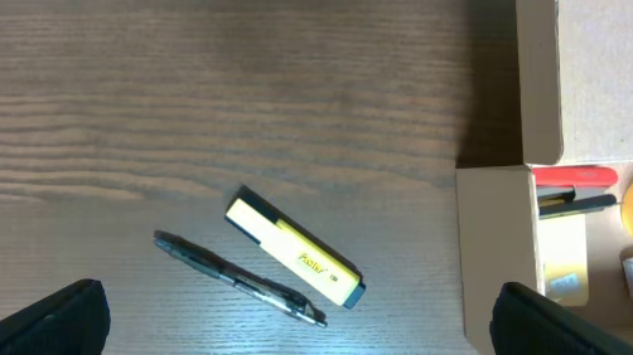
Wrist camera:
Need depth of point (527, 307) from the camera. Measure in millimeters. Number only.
86

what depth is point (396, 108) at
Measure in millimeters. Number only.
318

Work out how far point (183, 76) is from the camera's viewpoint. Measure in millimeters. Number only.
305

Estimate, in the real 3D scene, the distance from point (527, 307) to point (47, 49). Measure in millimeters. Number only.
347

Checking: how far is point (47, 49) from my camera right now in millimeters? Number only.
295

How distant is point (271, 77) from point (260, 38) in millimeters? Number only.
31

